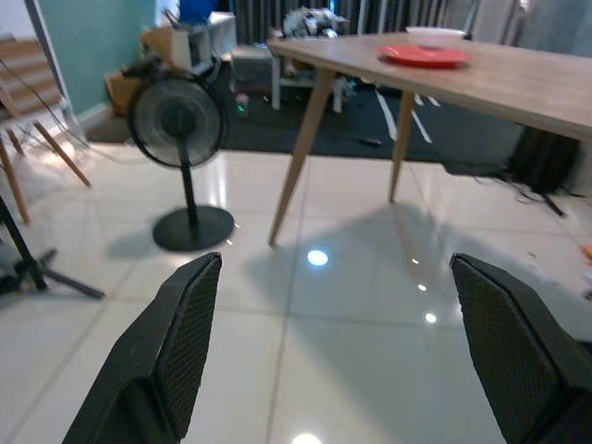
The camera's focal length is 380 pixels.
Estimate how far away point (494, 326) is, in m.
0.085
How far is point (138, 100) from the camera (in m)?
1.075
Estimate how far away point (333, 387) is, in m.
0.855
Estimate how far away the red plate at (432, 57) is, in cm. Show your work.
Real size ≈ 17.5 cm
Edge pixels: (381, 53), (467, 60)
Apparent size = √((467 - 381)² + (60 - 53)²) = 86 px
Distance = focal length · real size / apparent size = 380 · 17.5 / 86 = 77.3 cm
